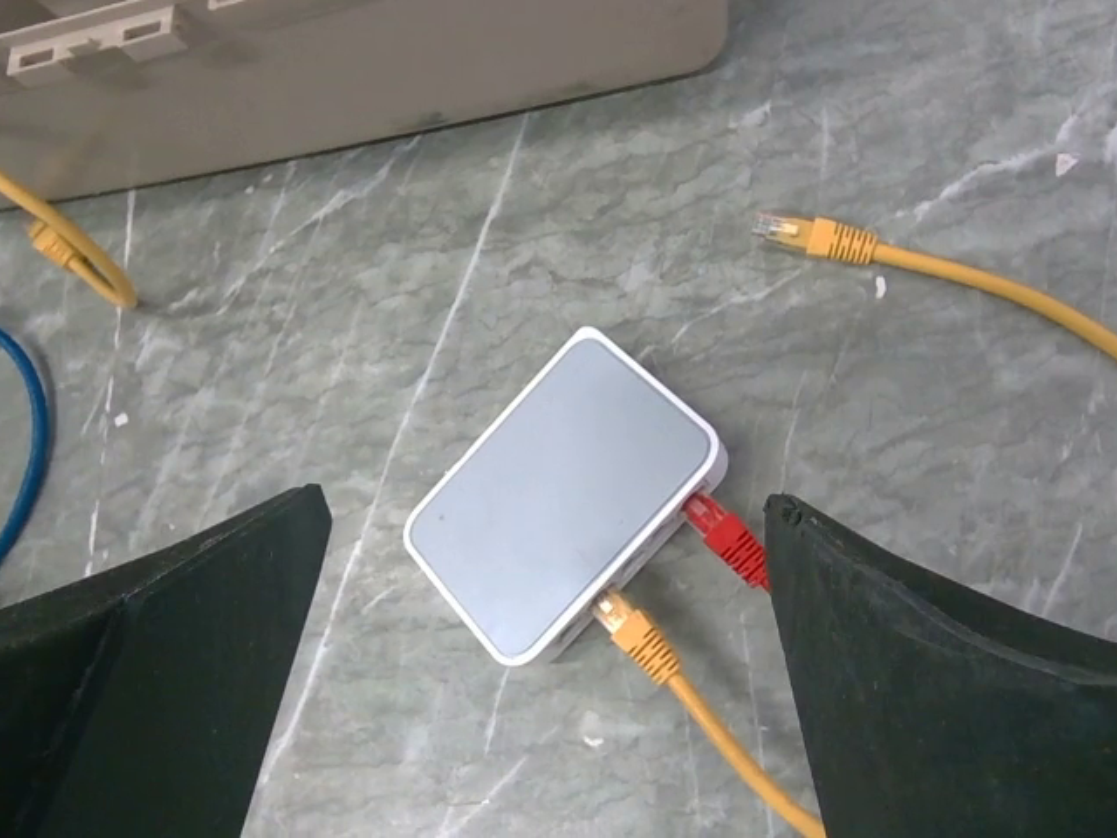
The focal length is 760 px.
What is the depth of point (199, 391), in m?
0.34
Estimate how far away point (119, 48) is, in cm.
24.1
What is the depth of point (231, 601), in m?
0.11
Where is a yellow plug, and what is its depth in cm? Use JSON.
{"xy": [641, 638], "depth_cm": 24.0}
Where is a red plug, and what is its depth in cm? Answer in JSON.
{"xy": [726, 533], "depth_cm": 24.0}
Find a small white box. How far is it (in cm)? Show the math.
Location: (512, 526)
Edges: (458, 613), (666, 388)
Size in the image = √((666 − 458)² + (613 − 388)²) = 306 px
Real size ≈ 10.3 cm
Distance from the camera = focal length × real size / size in the image = 760 × 10.3 / 306 = 25.6 cm
